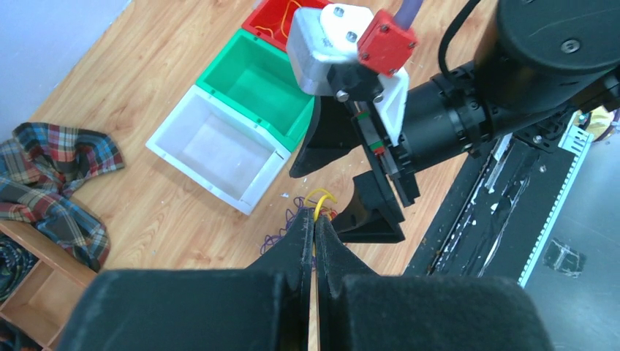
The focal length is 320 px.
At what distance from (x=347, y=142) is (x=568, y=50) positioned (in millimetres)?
177

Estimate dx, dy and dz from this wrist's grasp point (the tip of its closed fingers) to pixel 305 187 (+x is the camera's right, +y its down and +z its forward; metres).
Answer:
(-0.015, -0.004, 0.380)

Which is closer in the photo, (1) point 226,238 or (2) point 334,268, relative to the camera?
(2) point 334,268

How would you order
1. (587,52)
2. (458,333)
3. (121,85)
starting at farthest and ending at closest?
(121,85), (587,52), (458,333)

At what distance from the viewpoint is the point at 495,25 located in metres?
0.137

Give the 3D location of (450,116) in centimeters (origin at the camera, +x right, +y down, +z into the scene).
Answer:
(8.5, -3.9, 19.8)

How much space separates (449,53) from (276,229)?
446 millimetres

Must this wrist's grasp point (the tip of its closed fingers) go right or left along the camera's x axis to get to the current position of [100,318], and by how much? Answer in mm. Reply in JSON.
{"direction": "left", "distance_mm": 21}

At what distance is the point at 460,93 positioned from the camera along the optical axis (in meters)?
0.197

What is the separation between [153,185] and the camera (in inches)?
21.12

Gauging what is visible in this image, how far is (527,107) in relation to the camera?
168mm

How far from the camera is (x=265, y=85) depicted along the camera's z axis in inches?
22.50

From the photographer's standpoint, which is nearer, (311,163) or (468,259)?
(311,163)

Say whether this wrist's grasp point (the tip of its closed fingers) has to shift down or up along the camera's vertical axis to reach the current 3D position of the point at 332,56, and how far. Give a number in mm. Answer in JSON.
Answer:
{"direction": "up", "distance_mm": 74}

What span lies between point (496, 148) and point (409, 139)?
0.421 m

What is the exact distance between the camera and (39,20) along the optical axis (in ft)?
1.665

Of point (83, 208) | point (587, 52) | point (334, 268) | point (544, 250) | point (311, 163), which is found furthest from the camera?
point (83, 208)

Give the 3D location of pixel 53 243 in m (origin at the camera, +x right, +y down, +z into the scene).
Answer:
(-0.407, 0.100, 0.483)

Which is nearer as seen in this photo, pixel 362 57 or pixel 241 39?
pixel 362 57

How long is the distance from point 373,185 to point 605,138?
0.579m

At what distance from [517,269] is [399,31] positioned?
0.492m

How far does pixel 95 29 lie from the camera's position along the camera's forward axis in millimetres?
592

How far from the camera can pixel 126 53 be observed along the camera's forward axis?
596 mm

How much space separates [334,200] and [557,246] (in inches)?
14.20

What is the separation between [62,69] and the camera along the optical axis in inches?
22.69

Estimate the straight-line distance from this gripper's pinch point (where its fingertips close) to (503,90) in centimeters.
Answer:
11.8

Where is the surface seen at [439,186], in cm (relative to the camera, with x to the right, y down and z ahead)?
(20.5, 1.2, 52.4)
